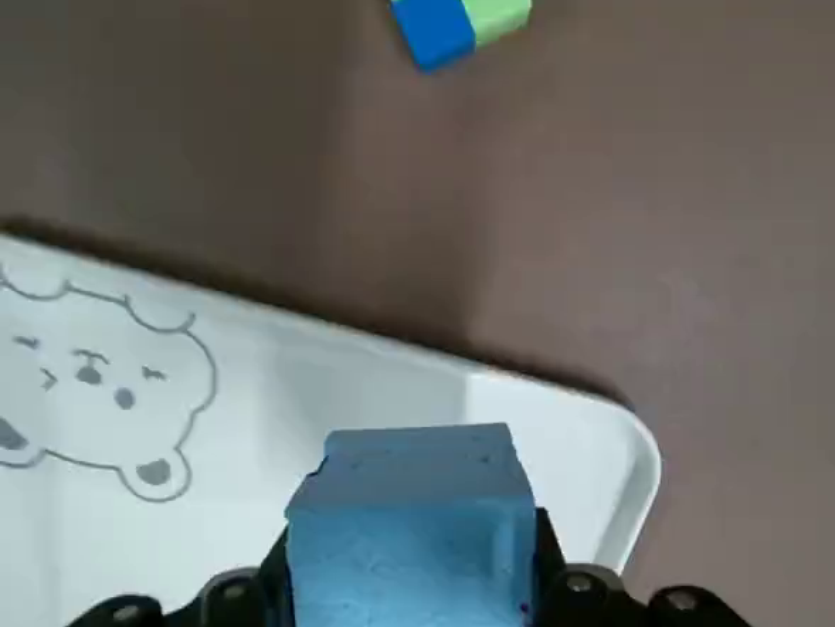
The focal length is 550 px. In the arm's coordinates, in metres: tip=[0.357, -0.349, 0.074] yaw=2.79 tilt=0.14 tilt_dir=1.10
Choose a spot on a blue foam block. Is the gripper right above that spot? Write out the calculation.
Blue foam block: pixel (411, 545)
Going straight down, the gripper lands at: (425, 531)
Error right in the picture: about 0.000 m
Error up in the picture: about 0.019 m (measured parallel to the ground, though from here the point appears below the landing spot)
Picture right, in the arm's axes = (cos(yaw), sin(yaw)) = (cos(2.79), sin(2.79)) = (-0.939, 0.344)
Picture up, in the arm's axes = (-sin(yaw), cos(yaw)) = (-0.344, -0.939)
Move = error right * picture right + error up * picture up = 0.000 * (-0.939, 0.344) + 0.019 * (-0.344, -0.939) = (-0.007, -0.018) m
Goal = tip + move = (0.357, -0.349) + (-0.007, -0.018) = (0.350, -0.367) m
Distance to move = sqrt((-0.007)^2 + (-0.018)^2) = 0.019 m
Lined up (within 0.02 m)? 0.019 < 0.02, so yes
